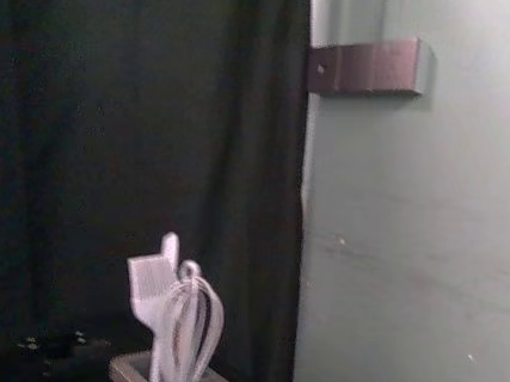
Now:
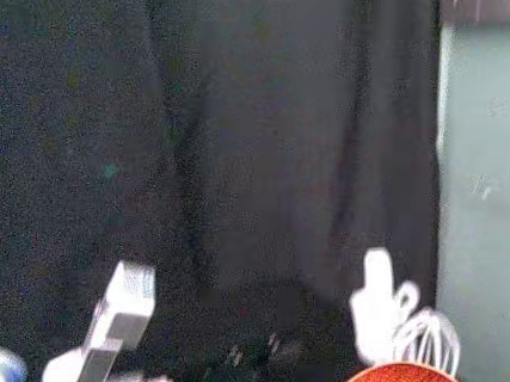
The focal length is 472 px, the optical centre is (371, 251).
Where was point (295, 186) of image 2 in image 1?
[156, 218]
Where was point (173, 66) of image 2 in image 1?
[35, 85]
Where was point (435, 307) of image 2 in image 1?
[295, 352]
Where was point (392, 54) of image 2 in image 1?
[263, 109]
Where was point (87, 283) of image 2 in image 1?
out of view
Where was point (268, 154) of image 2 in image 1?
[129, 183]
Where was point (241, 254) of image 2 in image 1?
[90, 281]
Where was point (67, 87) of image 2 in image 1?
out of view
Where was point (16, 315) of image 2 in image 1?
out of view
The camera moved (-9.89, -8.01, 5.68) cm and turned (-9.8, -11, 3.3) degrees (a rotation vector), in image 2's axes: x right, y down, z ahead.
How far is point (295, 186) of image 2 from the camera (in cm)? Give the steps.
Match in image 1: (156, 218)
Lens distortion: small
With the camera's turn undone = (156, 218) rotated by (9.8, 11, -3.3) degrees = (250, 149)
Disparity in x = 250 − 295 = -45 px
Pixels from centre = 250 − 371 = -121 px
Depth = (focal length × move right − pixels from centre × move ahead) / disparity = (472 × (-9.89) − (-121) × 5.68) / (-45) = (-4668.08 − (-687.28)) / (-45) = -3980.8 / (-45) = 88.5 cm
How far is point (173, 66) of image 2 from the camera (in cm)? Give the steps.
Match in image 1: (35, 85)
Lens distortion: too large to triangulate
Depth by eye ≈ 69.6 cm
